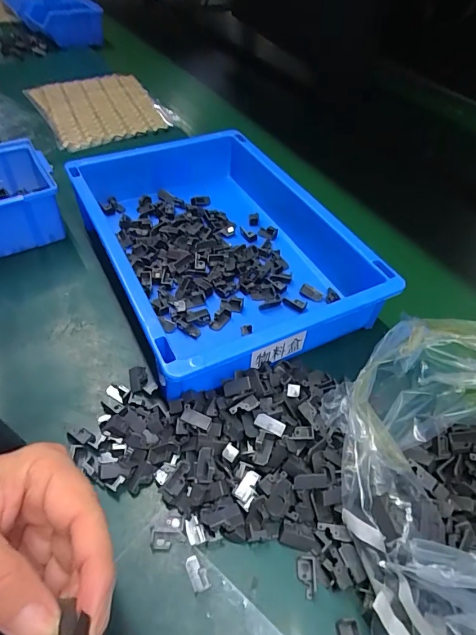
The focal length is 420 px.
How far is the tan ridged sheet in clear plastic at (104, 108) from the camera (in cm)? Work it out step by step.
Endpoints: (24, 90), (168, 127)
Real span ≈ 23.2 cm
Span in pixels = √((168 - 24)² + (127 - 90)²) = 149 px
Distance from the camera = focal length × real span / span in pixels = 420 × 23.2 / 149 = 65.4 cm
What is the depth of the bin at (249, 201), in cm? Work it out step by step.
Endpoints: (152, 371), (401, 276)
Real span ≈ 26.4 cm
Span in pixels = √((401 - 152)² + (371 - 276)²) = 267 px
Distance from the camera = focal length × real span / span in pixels = 420 × 26.4 / 267 = 41.5 cm
